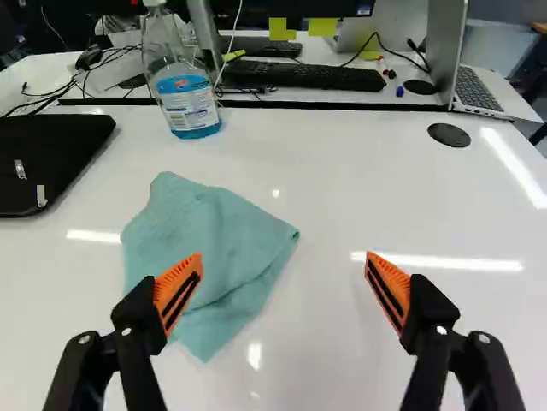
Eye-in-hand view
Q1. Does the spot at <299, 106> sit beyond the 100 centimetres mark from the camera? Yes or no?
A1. no

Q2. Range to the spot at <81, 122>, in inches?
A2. 15.8 inches

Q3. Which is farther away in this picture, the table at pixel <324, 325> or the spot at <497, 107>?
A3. the spot at <497, 107>

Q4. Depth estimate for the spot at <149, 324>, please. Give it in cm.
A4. 11.1 centimetres

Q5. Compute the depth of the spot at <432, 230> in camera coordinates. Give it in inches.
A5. 12.0 inches

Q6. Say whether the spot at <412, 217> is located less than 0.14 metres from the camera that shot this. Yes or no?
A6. no

